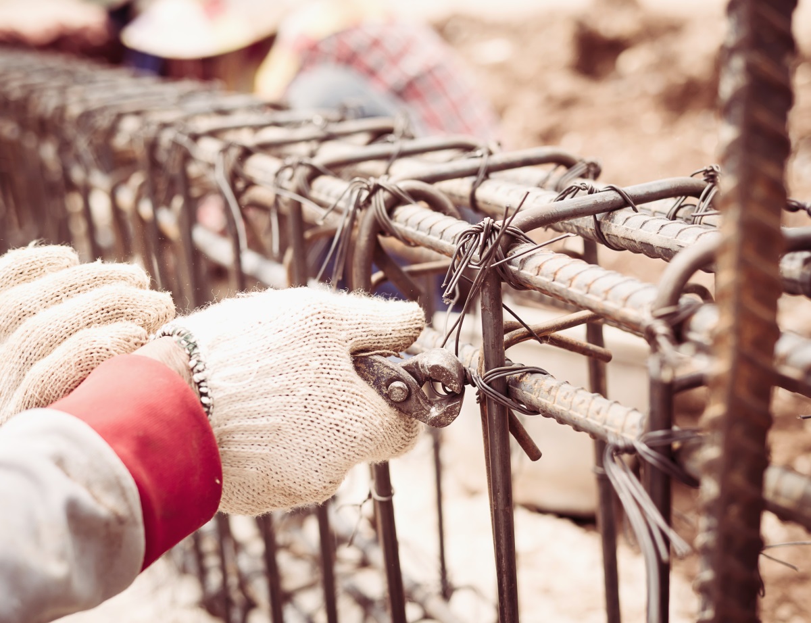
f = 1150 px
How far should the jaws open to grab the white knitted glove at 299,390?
It measures about 107 mm.

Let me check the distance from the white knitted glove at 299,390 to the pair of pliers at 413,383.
About 52 mm, straight-line.

